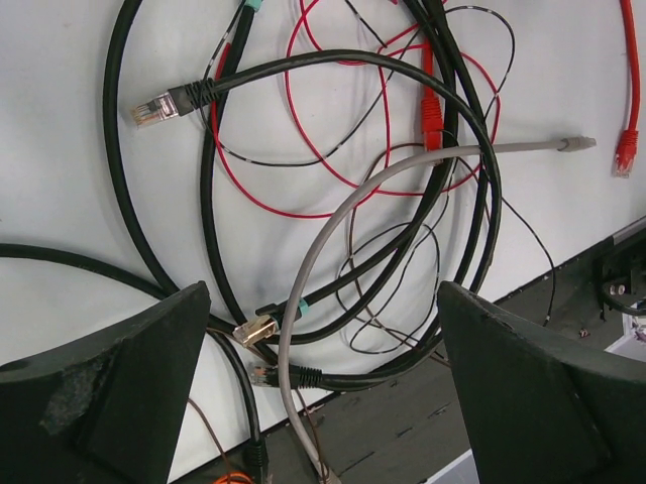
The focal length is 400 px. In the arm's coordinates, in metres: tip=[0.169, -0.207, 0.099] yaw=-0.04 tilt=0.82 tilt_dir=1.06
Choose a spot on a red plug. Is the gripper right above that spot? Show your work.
Red plug: pixel (431, 110)
Where the gripper would land: (255, 251)
Offset right in the picture ≈ 0.119 m
Offset up in the picture ≈ 0.085 m
Picture right, in the arm's axes = (cos(yaw), sin(yaw)) = (cos(-0.04), sin(-0.04)) = (0.999, -0.040)
Picture up, in the arm's axes = (-sin(yaw), cos(yaw)) = (0.040, 0.999)
Move = offset right · picture right + offset up · picture up = 0.119 · (0.999, -0.040) + 0.085 · (0.040, 0.999) = (0.122, 0.080) m
New position = tip + move = (0.169, -0.207) + (0.122, 0.080) = (0.291, -0.127) m
Distance to move = √(0.122² + 0.080²) = 0.146 m
Lined up (within 0.02 m)? 0.146 ≥ 0.02, so no
